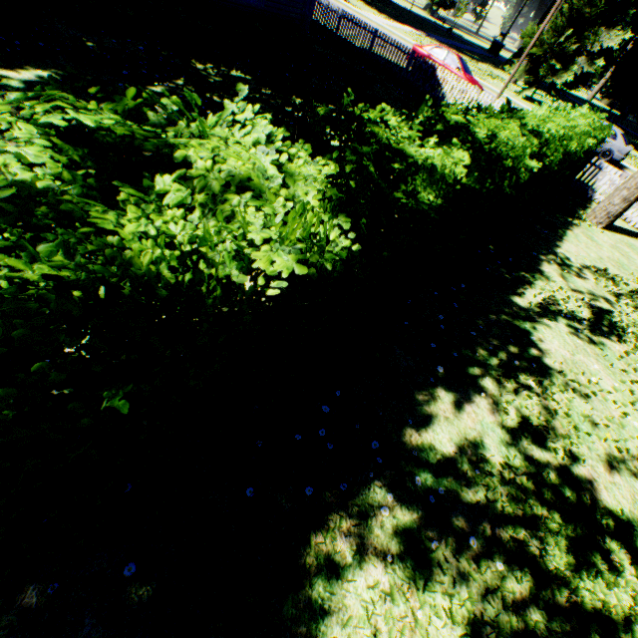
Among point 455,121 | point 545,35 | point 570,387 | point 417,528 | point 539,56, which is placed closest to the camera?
point 417,528

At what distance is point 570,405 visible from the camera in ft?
16.3

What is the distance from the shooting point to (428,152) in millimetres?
3713

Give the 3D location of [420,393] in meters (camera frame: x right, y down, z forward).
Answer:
(1.35, 0.99, 4.27)

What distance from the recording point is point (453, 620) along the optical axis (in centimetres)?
277

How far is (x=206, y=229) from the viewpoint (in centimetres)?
142

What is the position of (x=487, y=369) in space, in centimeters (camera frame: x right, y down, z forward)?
(264, 79, 498)

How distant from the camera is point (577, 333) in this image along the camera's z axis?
6.49 metres

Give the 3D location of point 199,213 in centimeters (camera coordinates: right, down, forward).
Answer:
(-64, -56, 171)

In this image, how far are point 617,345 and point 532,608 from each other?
236 inches

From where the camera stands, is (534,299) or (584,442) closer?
(584,442)

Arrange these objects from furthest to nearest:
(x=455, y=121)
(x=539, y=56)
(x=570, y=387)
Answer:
1. (x=539, y=56)
2. (x=570, y=387)
3. (x=455, y=121)

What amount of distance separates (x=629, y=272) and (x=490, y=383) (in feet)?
28.3

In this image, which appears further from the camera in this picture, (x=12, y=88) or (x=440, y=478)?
(x=12, y=88)

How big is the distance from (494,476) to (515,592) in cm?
106

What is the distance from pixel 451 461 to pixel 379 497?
1093mm

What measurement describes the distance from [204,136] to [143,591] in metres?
3.17

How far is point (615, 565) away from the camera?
3.53 meters

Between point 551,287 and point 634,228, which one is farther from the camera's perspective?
point 634,228

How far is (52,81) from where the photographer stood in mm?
1686

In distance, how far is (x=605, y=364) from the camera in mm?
6109

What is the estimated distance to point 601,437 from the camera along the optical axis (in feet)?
15.6

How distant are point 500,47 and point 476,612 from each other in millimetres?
73089
